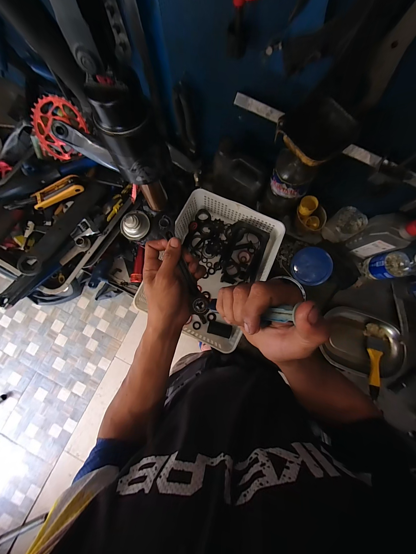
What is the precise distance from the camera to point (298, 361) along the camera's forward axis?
0.26 m

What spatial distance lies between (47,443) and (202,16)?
1998mm

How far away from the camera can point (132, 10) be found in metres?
0.33

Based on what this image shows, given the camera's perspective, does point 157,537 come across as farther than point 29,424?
No

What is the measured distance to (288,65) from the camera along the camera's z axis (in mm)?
302

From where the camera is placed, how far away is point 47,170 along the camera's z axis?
50.4cm

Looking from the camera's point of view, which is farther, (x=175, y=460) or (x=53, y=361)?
(x=53, y=361)

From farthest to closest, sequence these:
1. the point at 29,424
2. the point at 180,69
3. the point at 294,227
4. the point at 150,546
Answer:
1. the point at 29,424
2. the point at 294,227
3. the point at 180,69
4. the point at 150,546

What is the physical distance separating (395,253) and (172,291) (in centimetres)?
55.2

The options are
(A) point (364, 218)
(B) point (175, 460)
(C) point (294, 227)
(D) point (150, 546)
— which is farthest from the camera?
(C) point (294, 227)

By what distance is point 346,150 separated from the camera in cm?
36.8

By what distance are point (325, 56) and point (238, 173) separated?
0.718ft

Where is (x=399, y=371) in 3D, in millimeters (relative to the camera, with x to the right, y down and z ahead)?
(484, 241, 541)

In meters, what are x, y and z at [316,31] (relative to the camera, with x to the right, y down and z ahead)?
(0.134, -0.303, 0.263)

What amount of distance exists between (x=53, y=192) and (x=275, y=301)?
0.59 m

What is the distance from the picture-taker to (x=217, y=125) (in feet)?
1.60

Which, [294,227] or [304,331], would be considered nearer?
[304,331]

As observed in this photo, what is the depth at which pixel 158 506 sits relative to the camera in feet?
0.63

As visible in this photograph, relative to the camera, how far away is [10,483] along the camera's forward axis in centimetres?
128.9

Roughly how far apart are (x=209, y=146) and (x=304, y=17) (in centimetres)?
32.0

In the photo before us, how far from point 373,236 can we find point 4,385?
6.937 feet

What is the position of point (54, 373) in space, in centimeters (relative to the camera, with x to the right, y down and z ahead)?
(-100.8, 63.5, 141.0)

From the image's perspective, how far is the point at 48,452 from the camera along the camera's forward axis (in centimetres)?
130.5
